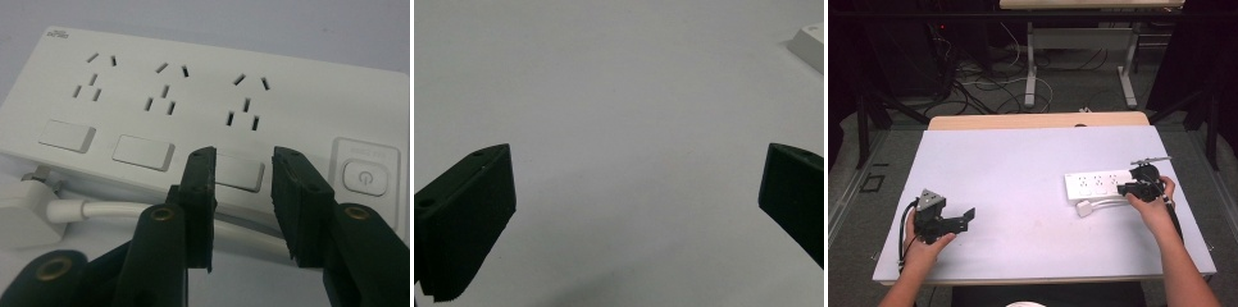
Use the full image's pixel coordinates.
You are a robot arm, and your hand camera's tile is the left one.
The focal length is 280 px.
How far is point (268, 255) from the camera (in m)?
0.137
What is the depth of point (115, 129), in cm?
14.3
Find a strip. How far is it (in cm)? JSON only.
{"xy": [205, 107], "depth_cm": 14.2}
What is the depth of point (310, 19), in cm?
18.4
